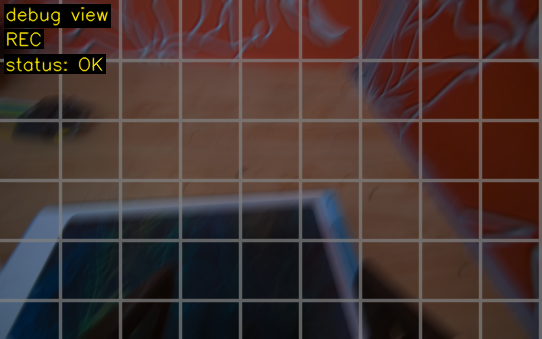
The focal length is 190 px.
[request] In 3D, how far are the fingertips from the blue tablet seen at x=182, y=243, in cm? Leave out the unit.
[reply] 10.2
